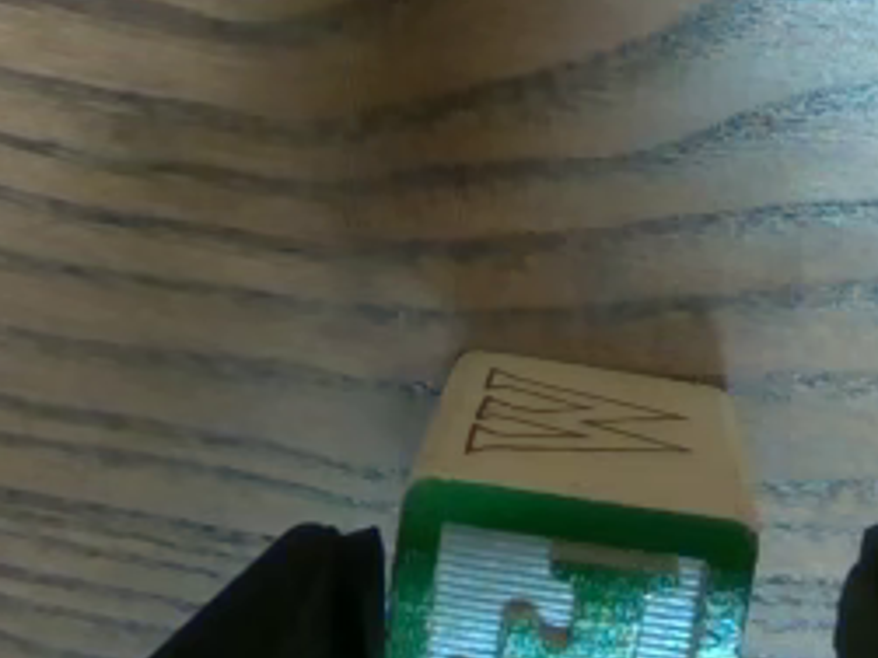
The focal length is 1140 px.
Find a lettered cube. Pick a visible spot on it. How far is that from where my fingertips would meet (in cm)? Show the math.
Where the fingertips would meet: pixel (559, 591), depth ≈ 9.5 cm
Lettered cube: pixel (578, 505), depth ≈ 9.5 cm
Forward = object depth - fingertip depth = 9.5 - 9.5 = 0.0 cm
Right of the fingertips ≈ 0.2 cm
Down from the fingertips ≈ -0.7 cm
Distance = √(forward² + right² + down²) = √(0.0² + 0.2² + (-0.7)²) = 0.7 cm
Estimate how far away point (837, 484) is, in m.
0.126
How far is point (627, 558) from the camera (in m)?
0.095
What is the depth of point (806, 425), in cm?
12.5
